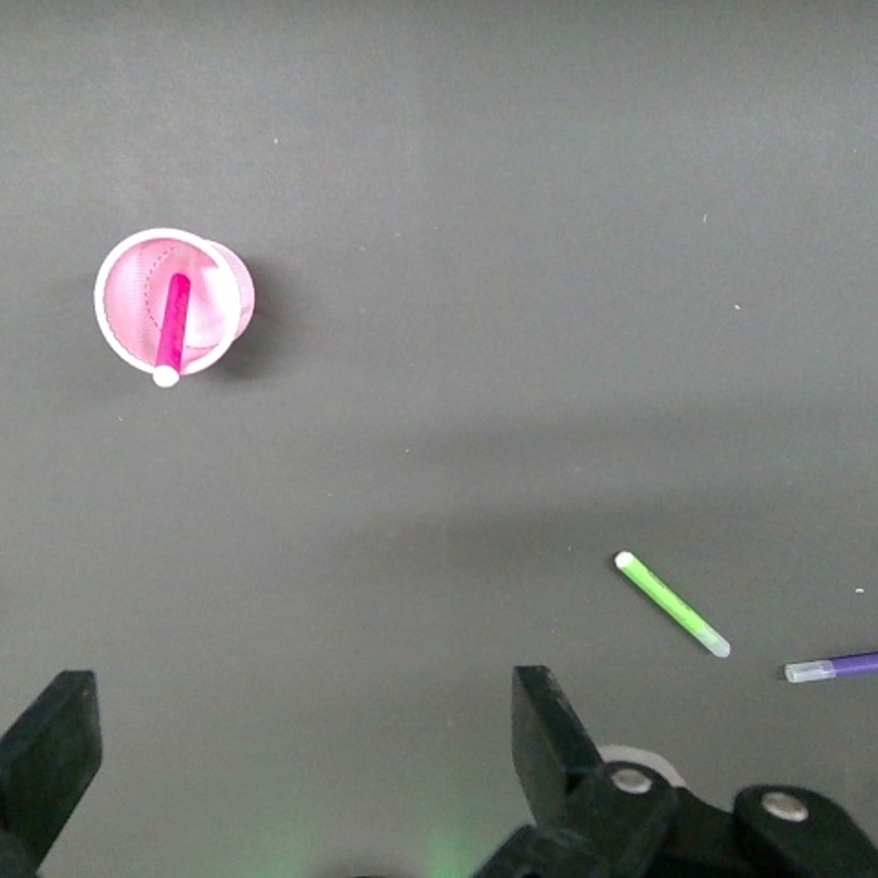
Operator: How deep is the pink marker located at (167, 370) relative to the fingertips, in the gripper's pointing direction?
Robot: 10.7 inches
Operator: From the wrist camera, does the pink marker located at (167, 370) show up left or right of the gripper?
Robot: Left
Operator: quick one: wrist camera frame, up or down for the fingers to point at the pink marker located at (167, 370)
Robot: Up
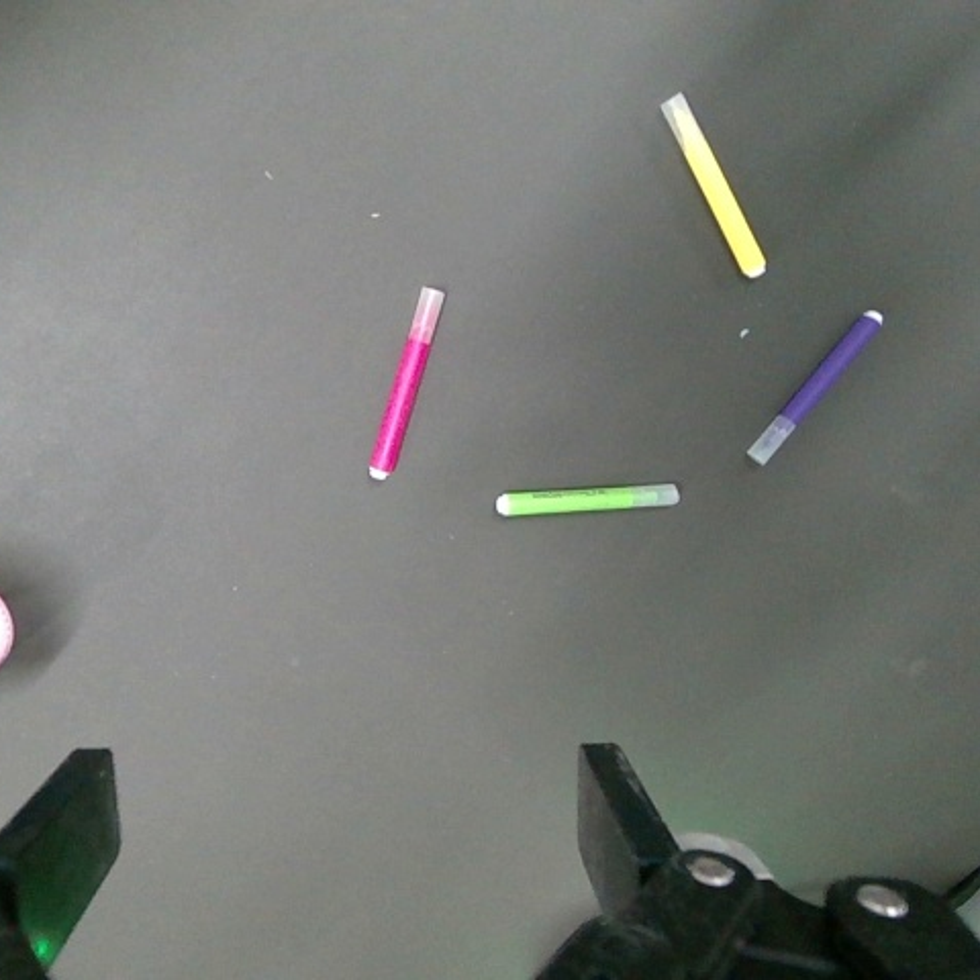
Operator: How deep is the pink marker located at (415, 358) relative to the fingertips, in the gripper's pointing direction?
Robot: 15.1 inches
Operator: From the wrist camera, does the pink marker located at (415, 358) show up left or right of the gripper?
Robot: Right
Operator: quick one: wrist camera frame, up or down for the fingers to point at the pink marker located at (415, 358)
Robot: Up
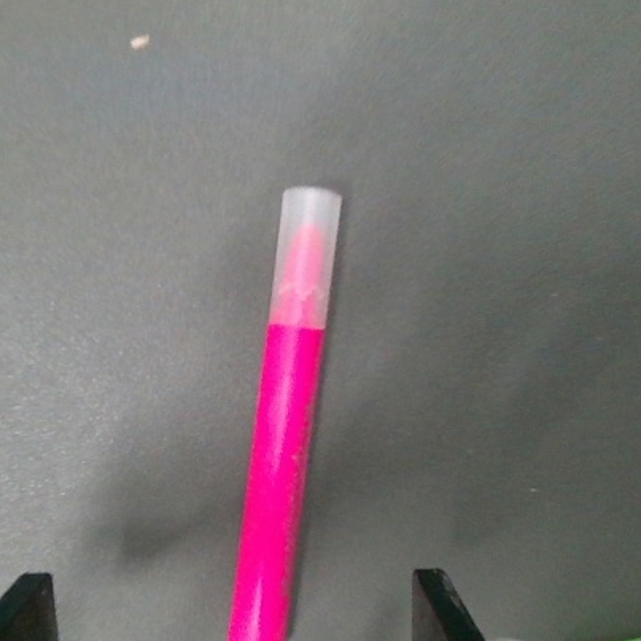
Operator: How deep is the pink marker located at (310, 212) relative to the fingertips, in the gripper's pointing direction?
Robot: 0.4 inches
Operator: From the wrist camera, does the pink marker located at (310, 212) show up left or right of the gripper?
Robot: Right
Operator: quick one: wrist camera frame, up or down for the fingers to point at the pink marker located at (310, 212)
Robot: Up
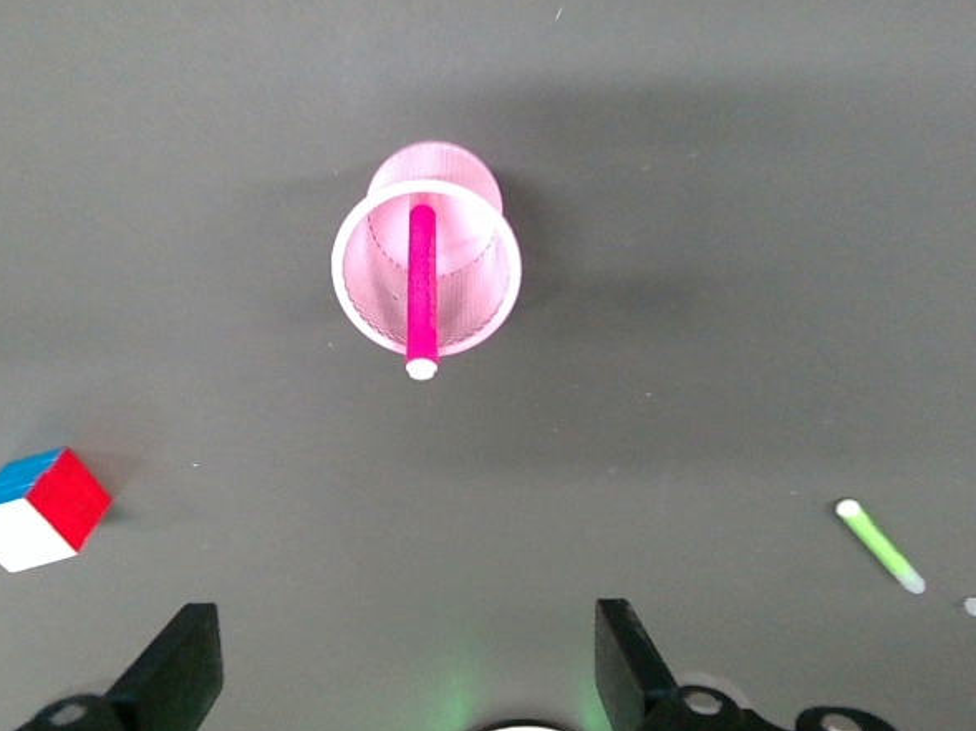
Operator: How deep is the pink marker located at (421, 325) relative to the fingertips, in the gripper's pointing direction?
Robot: 6.1 inches
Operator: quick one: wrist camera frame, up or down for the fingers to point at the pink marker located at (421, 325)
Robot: Up
